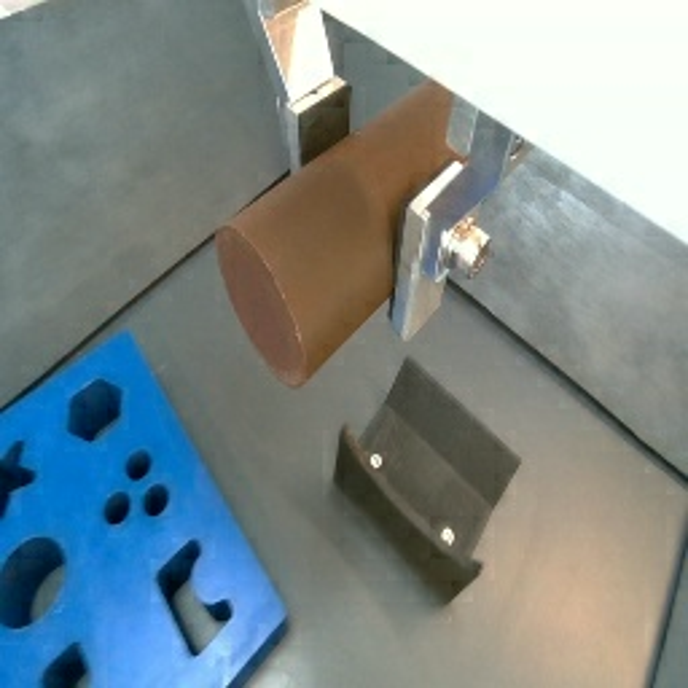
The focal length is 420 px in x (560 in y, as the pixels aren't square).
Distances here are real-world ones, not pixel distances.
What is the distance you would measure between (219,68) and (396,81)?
0.681 ft

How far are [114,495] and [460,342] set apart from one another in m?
0.34

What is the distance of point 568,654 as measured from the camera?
1.067 feet

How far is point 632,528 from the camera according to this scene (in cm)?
37.5

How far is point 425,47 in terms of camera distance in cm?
7.9

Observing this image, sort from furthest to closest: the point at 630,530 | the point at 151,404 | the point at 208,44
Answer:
1. the point at 208,44
2. the point at 630,530
3. the point at 151,404

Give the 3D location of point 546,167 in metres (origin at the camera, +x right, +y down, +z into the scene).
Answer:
(0.221, -0.141, 0.438)

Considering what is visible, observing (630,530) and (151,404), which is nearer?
(151,404)

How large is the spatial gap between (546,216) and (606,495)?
0.705ft

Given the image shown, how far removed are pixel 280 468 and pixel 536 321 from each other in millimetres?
289

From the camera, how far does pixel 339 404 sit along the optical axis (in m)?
0.41

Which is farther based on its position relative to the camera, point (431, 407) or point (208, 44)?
point (208, 44)

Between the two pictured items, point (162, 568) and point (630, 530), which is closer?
point (162, 568)

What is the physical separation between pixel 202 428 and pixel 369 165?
306mm

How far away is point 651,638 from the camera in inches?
13.20

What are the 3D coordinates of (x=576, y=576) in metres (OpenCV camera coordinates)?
(0.204, 0.146, 0.352)

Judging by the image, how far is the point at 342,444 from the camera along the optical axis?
32.1cm

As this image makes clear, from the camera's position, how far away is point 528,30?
64mm

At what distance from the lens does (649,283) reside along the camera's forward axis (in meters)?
0.40

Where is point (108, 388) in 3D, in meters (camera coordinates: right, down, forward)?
(-0.189, 0.026, 0.348)

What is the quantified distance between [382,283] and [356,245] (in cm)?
1.4

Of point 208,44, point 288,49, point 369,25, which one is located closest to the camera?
point 369,25

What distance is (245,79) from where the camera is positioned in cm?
49.8
